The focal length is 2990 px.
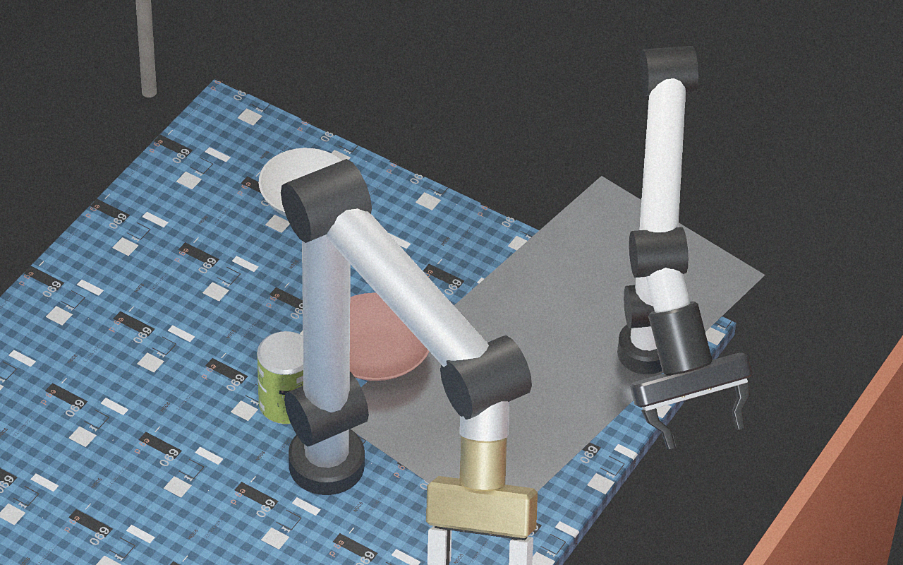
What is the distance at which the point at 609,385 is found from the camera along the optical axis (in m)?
4.023

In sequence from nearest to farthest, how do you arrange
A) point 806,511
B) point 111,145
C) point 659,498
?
1. point 806,511
2. point 659,498
3. point 111,145

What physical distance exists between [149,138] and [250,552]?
1.900 m

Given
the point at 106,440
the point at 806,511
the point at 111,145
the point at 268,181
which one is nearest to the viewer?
the point at 806,511

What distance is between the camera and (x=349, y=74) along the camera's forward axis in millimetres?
5723

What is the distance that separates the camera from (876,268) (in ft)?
17.802

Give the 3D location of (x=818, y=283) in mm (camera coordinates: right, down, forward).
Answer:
(662, 2, 5397)

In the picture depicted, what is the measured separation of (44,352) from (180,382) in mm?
193

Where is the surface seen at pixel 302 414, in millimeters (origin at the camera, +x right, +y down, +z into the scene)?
(-188, 167, 3788)

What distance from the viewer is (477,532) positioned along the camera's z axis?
3.591 meters

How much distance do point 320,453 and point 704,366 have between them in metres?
0.531

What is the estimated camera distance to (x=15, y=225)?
543.6 cm

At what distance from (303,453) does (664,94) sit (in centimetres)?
67.1

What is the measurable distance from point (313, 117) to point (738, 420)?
2.115 meters

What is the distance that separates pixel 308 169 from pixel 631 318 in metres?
0.573

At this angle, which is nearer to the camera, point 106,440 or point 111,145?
point 106,440

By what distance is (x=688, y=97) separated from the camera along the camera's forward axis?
18.727 feet

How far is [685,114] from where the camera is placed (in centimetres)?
567.7

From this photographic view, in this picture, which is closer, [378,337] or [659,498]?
[378,337]

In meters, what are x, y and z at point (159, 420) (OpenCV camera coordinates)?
(-0.387, 0.183, 3.961)

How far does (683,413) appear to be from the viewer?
17.010 ft

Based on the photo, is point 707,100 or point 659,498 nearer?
point 659,498

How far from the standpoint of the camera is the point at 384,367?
4.028 m
